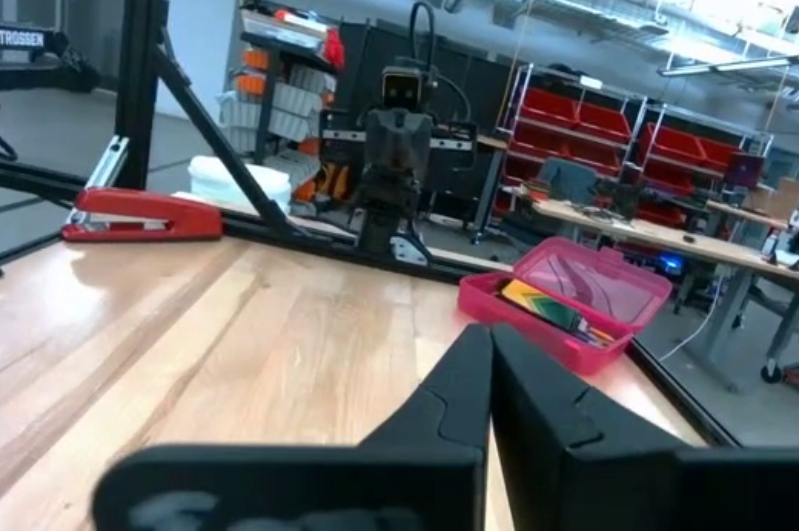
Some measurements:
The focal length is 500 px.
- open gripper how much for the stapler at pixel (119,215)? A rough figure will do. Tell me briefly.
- Something like 0.06 meters.
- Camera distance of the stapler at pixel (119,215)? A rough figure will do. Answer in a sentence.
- The camera is 0.60 meters from the stapler at pixel (119,215).
